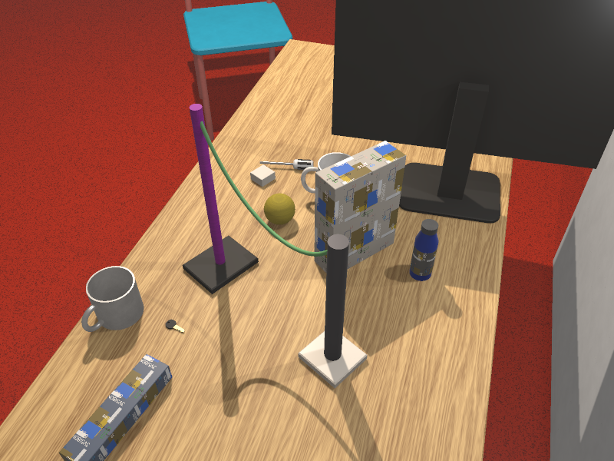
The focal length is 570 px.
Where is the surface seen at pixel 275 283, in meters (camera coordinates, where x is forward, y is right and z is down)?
(1.103, -0.062, 0.102)

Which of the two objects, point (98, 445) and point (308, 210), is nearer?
point (98, 445)

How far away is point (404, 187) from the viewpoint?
1292 millimetres

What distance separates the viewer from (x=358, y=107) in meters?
1.192

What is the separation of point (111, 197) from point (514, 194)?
1.702 m

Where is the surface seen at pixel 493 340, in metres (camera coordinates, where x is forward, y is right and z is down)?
(1.006, 0.330, 0.195)

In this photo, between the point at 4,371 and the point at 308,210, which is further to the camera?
the point at 4,371

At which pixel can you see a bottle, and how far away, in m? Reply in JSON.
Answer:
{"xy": [424, 250], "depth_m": 1.048}

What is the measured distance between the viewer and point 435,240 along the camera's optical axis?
1041mm

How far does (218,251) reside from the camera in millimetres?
1092

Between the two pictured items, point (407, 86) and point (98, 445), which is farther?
point (407, 86)

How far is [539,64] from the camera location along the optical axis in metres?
1.044

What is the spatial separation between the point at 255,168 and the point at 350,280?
1.343ft

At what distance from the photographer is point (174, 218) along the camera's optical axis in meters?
1.236

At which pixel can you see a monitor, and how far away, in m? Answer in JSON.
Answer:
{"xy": [475, 88], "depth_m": 1.081}

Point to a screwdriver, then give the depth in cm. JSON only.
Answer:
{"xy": [295, 164], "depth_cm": 134.1}

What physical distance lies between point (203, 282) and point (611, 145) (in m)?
1.292

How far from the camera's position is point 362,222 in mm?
1063

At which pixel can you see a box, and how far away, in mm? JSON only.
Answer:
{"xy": [359, 202], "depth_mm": 1019}

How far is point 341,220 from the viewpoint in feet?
3.333

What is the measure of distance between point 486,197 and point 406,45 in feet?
1.302
